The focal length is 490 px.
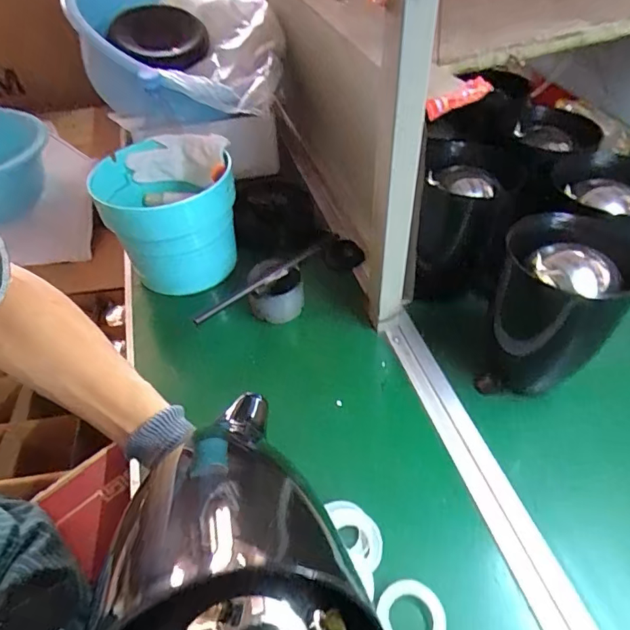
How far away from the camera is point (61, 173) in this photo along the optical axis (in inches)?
51.52

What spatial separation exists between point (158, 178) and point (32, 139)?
2.163 feet

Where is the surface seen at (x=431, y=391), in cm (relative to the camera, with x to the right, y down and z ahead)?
(13.7, 8.9, 57.2)

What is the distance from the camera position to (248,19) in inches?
35.24

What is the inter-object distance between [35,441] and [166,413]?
58.8cm

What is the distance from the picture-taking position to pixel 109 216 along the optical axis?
66.1 cm

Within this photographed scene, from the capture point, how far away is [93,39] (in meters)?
0.77

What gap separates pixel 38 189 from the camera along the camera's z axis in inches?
48.67

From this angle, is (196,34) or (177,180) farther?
(196,34)

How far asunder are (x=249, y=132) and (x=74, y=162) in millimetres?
736

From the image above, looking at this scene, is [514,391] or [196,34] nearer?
[514,391]

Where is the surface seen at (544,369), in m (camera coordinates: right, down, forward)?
(0.256, 0.061, 0.542)

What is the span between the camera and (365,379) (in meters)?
0.61

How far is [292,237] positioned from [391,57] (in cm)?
35.2

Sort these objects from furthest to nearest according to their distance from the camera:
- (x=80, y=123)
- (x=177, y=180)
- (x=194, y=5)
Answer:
1. (x=80, y=123)
2. (x=194, y=5)
3. (x=177, y=180)

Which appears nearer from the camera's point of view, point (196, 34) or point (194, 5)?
point (196, 34)

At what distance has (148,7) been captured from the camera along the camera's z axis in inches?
35.24

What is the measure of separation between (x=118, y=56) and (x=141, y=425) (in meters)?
0.62

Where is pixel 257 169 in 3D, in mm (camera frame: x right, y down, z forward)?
(-101, -255, 851)

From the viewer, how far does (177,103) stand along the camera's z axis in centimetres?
77.0

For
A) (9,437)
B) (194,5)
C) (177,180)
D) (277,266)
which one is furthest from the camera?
(194,5)

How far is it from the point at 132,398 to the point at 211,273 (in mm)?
364

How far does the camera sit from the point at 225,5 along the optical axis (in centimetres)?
94.0
